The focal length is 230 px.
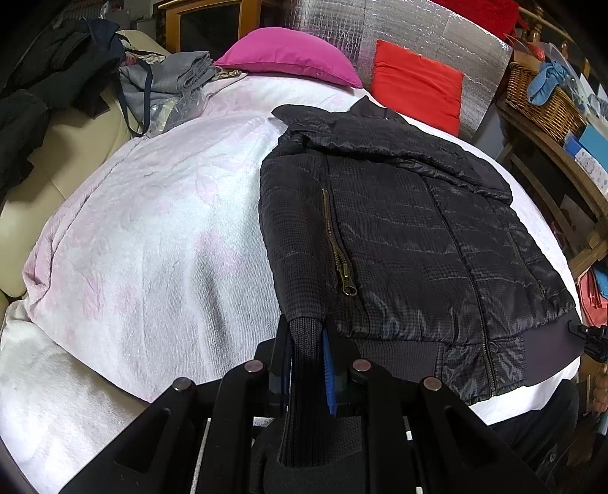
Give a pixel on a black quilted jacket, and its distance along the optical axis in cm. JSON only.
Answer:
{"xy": [410, 236], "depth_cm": 24.6}

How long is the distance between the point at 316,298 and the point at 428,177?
346 millimetres

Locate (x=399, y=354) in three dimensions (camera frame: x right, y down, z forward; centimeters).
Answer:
(7.6, 7.4, 16.2)

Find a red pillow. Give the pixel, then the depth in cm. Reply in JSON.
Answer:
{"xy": [418, 84], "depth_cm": 62.0}

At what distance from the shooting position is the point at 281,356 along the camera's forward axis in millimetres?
79

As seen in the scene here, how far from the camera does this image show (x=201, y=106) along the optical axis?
472mm

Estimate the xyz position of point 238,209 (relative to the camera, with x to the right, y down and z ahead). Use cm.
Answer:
(-7.6, -6.1, 26.4)

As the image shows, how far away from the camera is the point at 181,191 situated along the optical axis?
0.924 feet

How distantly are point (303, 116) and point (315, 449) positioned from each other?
17.13 inches

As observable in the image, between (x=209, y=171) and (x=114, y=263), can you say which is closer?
(x=114, y=263)

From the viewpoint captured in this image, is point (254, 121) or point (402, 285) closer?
point (402, 285)

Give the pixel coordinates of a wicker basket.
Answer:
[550,117]

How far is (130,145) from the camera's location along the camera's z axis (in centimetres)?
37.5

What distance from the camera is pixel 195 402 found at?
5.8cm

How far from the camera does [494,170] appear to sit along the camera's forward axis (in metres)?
0.390

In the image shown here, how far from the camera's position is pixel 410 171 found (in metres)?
0.336

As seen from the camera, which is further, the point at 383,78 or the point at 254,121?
the point at 383,78

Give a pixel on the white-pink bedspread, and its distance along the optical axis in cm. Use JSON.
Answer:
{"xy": [160, 243], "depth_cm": 23.2}

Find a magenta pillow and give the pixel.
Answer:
[289, 53]

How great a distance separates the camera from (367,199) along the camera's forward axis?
277 millimetres

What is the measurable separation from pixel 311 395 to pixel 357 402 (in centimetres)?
3.4

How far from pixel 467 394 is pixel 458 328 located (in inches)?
2.60
